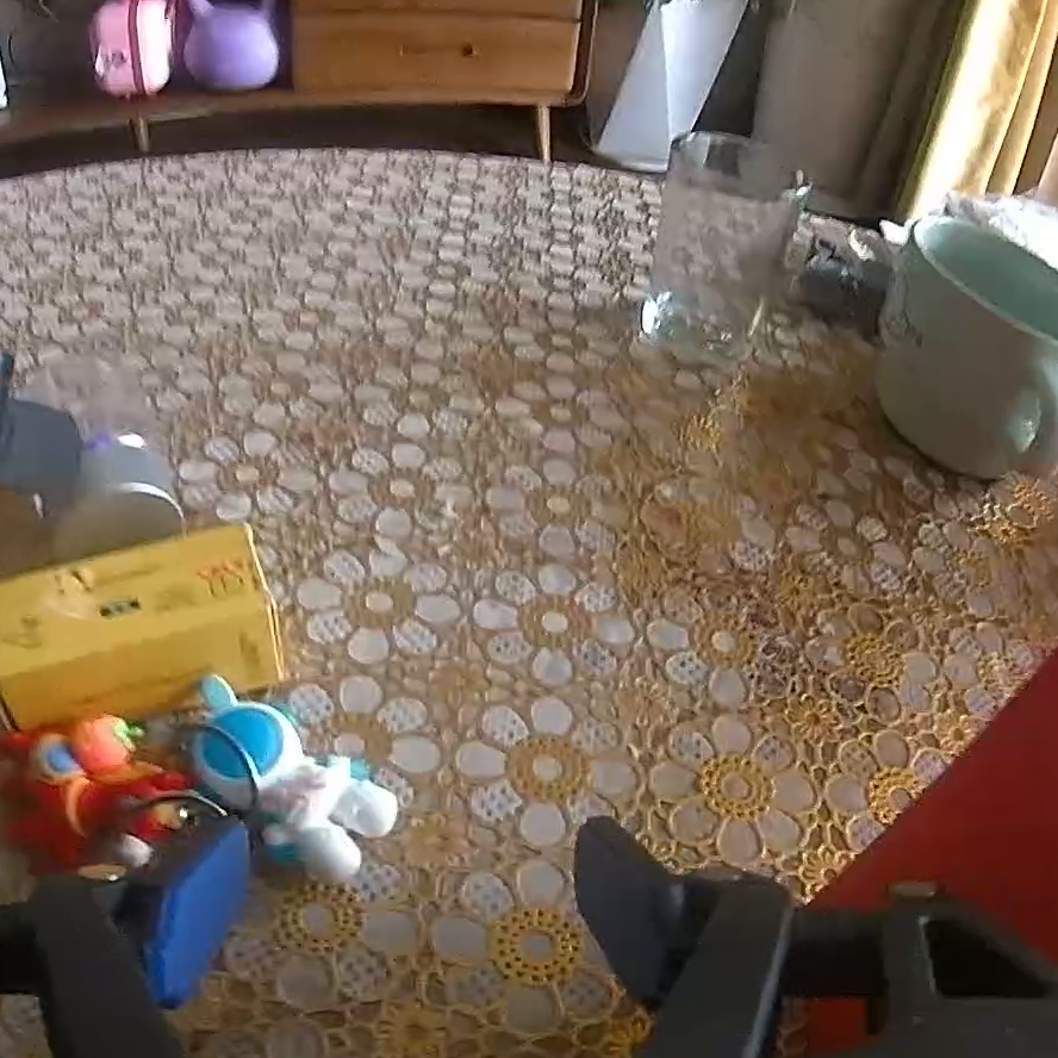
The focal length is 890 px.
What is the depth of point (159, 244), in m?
0.367
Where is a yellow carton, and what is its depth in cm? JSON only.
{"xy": [122, 635], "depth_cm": 19.6}
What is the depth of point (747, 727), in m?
0.224
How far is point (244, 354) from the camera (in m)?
0.314
